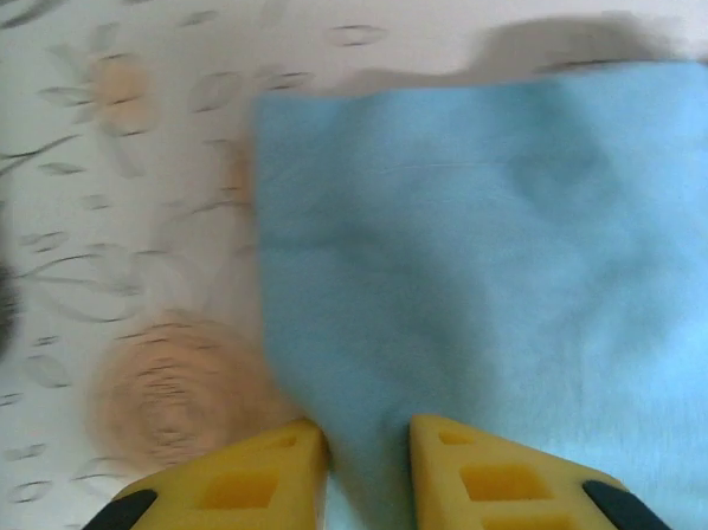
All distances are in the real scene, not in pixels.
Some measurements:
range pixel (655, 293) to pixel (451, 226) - 4.0cm.
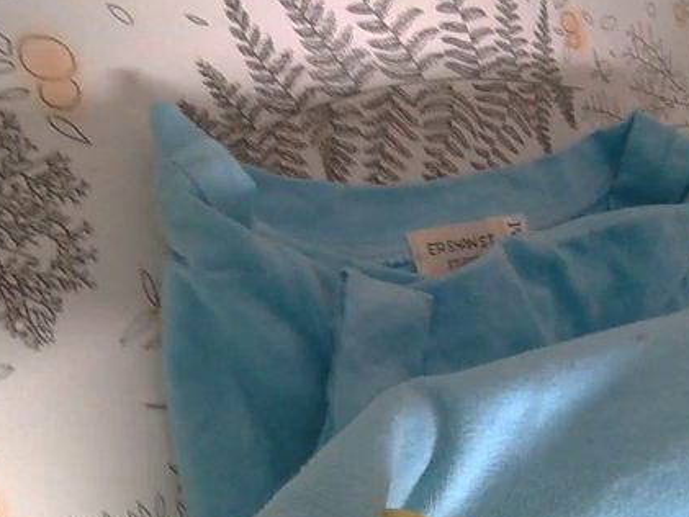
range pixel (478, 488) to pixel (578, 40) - 19.1cm.
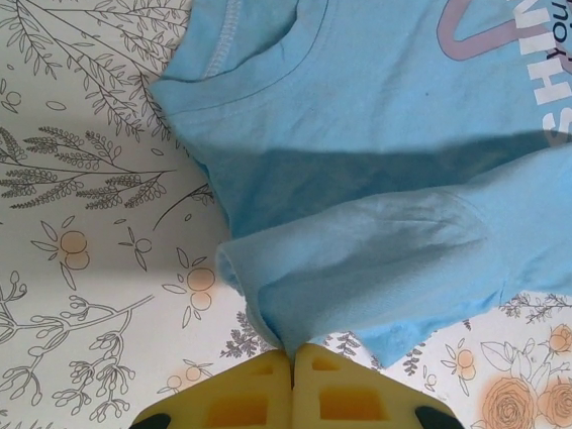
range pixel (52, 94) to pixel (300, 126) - 11.6cm.
